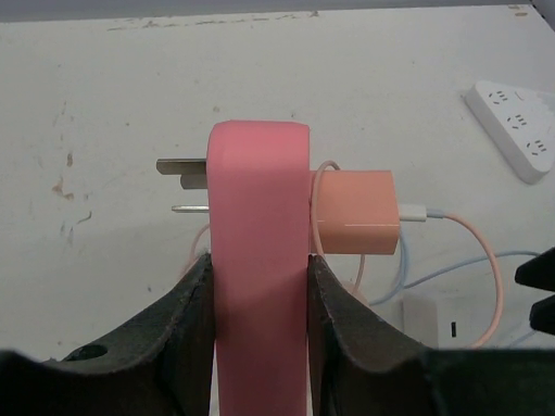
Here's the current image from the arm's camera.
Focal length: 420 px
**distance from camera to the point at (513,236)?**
47.9 cm

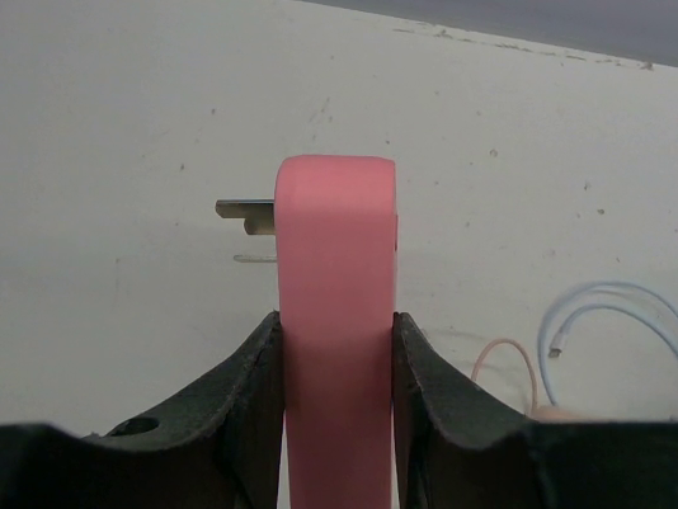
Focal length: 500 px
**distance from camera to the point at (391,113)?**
44.6 cm

